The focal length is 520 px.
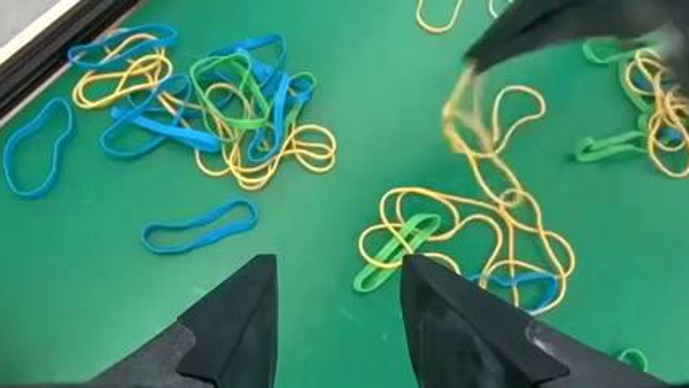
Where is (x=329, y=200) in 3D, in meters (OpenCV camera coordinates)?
(-0.012, 0.004, 0.371)

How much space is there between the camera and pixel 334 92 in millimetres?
408

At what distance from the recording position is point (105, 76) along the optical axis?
364 millimetres

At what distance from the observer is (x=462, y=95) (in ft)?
1.419

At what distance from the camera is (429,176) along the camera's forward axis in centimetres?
39.7

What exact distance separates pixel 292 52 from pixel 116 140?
0.503ft

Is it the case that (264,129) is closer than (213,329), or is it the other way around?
(213,329)

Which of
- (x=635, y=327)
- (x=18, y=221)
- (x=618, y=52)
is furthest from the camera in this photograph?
(x=618, y=52)

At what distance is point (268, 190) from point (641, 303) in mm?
278

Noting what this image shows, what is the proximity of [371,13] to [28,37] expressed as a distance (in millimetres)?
271

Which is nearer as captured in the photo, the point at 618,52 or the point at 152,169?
the point at 152,169

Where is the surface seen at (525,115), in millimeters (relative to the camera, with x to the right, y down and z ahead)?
(145, -64, 439)

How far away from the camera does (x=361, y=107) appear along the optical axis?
408 millimetres

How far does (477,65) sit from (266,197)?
161 millimetres

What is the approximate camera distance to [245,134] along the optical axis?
368mm

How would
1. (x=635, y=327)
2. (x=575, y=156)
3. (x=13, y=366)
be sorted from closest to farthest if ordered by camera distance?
(x=13, y=366) → (x=635, y=327) → (x=575, y=156)

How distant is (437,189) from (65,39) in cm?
29.4

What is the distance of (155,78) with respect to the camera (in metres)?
0.369

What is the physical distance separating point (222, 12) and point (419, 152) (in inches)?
7.65

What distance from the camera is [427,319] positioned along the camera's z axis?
0.092 m

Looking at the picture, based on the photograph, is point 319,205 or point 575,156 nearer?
point 319,205

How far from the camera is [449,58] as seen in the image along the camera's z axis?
17.52 inches

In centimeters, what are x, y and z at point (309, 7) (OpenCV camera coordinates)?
(-3.0, -15.7, 43.5)
